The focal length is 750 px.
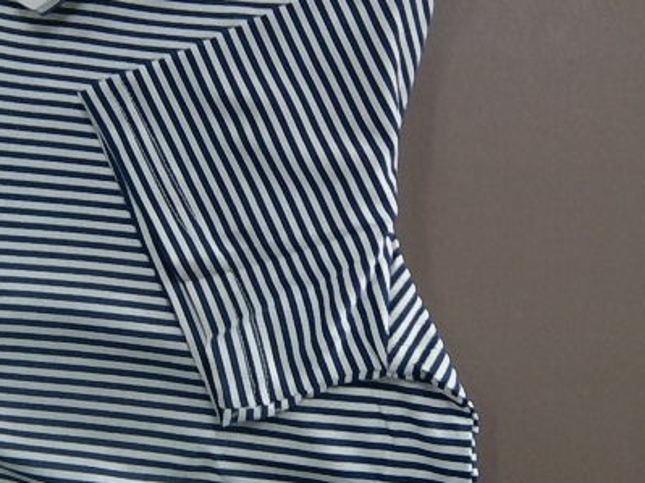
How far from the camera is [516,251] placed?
32.7 centimetres

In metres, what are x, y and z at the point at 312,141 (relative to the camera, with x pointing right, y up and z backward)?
(-0.004, 0.044, -0.326)

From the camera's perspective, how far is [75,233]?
332mm

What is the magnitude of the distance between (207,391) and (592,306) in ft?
0.555

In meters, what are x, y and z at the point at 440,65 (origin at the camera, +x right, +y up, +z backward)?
(0.053, 0.079, -0.337)

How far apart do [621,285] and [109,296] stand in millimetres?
222

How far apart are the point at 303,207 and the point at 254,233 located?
0.96 inches

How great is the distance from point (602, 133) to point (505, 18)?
0.066 meters

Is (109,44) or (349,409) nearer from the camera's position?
(349,409)

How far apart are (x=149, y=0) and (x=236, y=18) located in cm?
4.2

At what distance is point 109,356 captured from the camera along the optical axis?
0.326 meters

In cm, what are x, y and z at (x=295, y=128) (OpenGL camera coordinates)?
(-1.2, 5.0, -32.8)

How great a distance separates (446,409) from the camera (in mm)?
316

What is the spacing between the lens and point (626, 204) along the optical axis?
0.327m

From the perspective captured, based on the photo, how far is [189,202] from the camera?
0.333 metres

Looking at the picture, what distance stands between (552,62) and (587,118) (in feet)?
0.097

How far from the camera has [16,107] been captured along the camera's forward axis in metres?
0.336

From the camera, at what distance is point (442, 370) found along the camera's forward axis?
314mm

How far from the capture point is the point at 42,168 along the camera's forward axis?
0.336 meters
